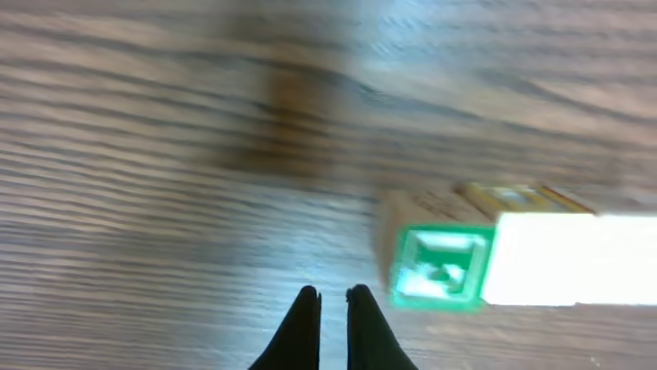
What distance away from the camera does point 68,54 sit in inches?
4.10

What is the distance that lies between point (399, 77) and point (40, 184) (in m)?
0.131

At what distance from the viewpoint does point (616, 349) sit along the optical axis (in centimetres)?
15.1

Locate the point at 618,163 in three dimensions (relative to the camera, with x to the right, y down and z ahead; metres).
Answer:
(0.107, -0.008, 0.122)

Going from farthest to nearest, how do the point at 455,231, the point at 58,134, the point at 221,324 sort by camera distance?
1. the point at 221,324
2. the point at 58,134
3. the point at 455,231

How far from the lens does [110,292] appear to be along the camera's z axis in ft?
0.433

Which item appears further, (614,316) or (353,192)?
(614,316)

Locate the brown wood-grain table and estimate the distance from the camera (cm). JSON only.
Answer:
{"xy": [124, 185], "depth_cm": 11.8}

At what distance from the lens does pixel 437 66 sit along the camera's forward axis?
0.109 metres

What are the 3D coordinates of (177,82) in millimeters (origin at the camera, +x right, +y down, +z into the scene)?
(-50, -34, 108)

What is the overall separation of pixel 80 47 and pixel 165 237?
6.9cm

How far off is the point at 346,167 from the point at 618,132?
0.323 ft

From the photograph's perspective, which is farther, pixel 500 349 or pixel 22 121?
pixel 500 349

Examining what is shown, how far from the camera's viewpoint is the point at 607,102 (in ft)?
0.377

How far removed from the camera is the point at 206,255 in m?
0.128

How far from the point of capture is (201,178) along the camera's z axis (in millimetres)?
118

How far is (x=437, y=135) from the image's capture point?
117mm
